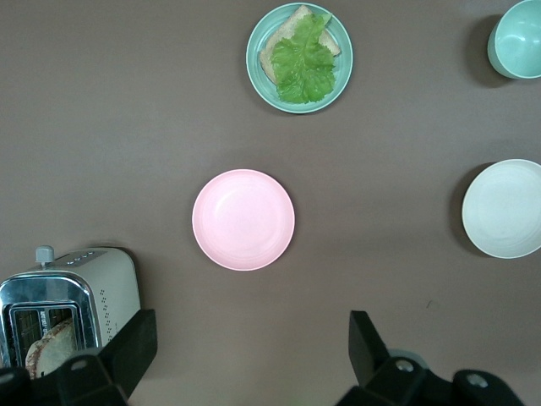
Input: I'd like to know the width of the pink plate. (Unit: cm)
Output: 20.1 cm
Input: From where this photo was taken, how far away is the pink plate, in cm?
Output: 65.7 cm
